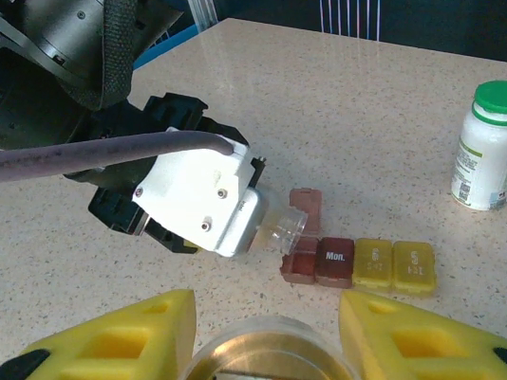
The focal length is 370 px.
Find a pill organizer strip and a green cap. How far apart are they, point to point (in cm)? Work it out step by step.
Pill organizer strip: pixel (376, 262), depth: about 28.3 cm
Green cap: pixel (505, 96), depth: about 27.0 cm
Difference across the image: about 15.5 cm
Depth difference = 28.3 - 27.0 = 1.3 cm
Distance = sqrt(difference across the image^2 + depth difference^2) = sqrt(15.5^2 + 1.3^2) = 15.6 cm
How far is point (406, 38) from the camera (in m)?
0.569
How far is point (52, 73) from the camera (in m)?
0.164
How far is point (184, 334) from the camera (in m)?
0.077
